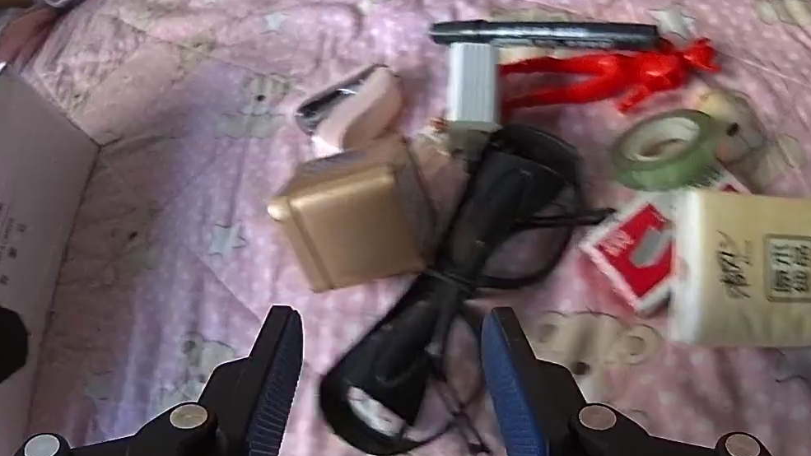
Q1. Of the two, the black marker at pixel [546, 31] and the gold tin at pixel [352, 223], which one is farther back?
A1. the black marker

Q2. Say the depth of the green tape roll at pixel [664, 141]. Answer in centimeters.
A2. about 20.0 cm

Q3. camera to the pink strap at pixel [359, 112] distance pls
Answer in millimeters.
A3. about 266 mm

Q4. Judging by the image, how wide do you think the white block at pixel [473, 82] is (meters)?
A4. about 0.023 m

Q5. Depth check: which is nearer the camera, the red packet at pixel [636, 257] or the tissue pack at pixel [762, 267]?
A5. the tissue pack

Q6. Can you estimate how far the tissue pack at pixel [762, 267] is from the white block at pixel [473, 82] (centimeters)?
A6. about 14.5 cm

